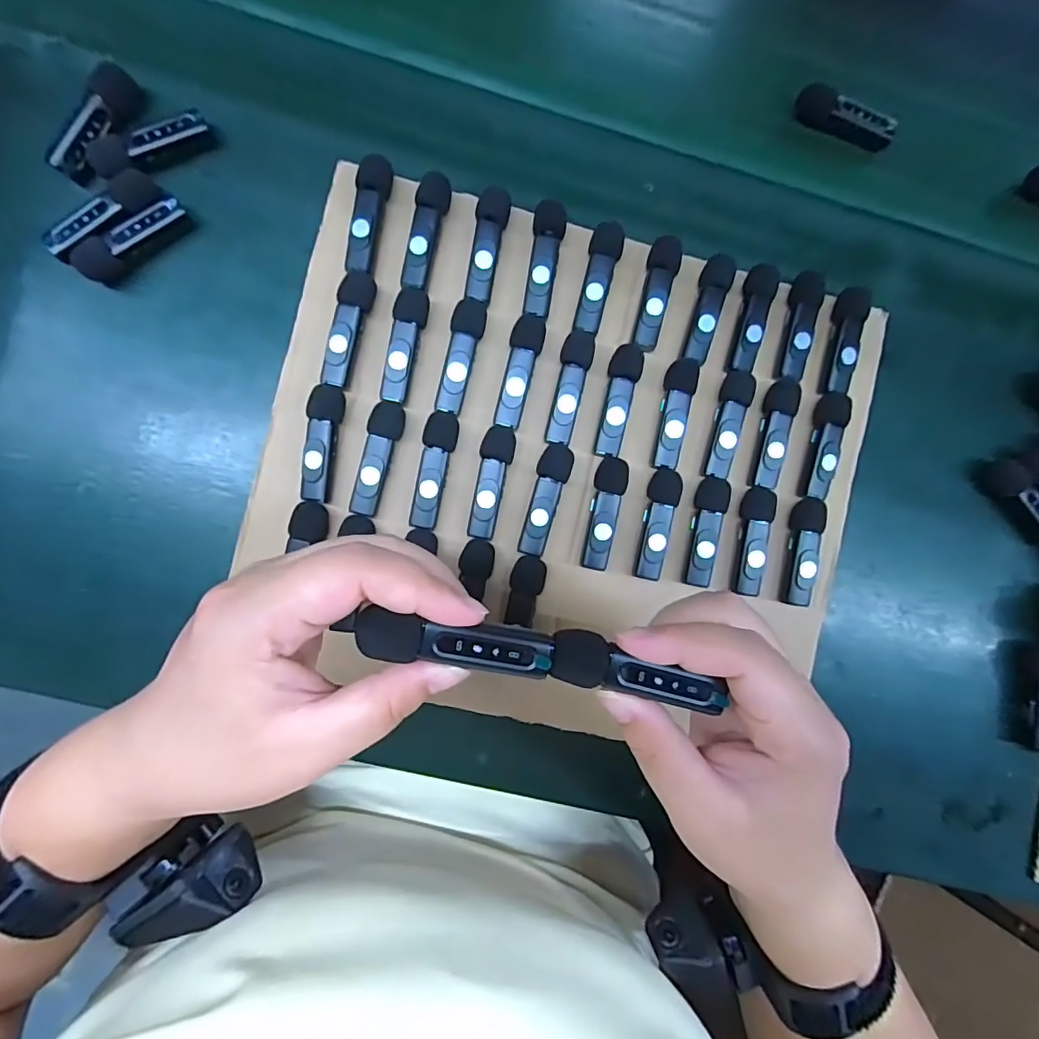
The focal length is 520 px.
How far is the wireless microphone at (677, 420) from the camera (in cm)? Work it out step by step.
Opposite edges: (685, 358), (658, 467)
Physical size parallel to the image plane ≈ 6.6 cm
Size in the image = √((685 - 658)² + (467 - 358)²) = 112 px
Distance from the camera = focal length × physical size / size in the image = 520 × 6.6 / 112 = 30.6 cm
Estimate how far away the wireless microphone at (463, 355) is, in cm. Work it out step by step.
Opposite edges: (475, 299), (446, 412)
Physical size parallel to the image plane ≈ 6.7 cm
Size in the image = √((475 - 446)² + (412 - 299)²) = 117 px
Distance from the camera = focal length × physical size / size in the image = 520 × 6.7 / 117 = 29.8 cm
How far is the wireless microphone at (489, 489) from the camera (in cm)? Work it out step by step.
Opposite edges: (501, 425), (481, 538)
Physical size parallel to the image plane ≈ 6.6 cm
Size in the image = √((501 - 481)² + (538 - 425)²) = 115 px
Distance from the camera = focal length × physical size / size in the image = 520 × 6.6 / 115 = 29.8 cm
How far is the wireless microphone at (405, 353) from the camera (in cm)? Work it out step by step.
Opposite edges: (415, 288), (389, 401)
Physical size parallel to the image plane ≈ 6.6 cm
Size in the image = √((415 - 389)² + (401 - 288)²) = 116 px
Distance from the camera = focal length × physical size / size in the image = 520 × 6.6 / 116 = 29.6 cm
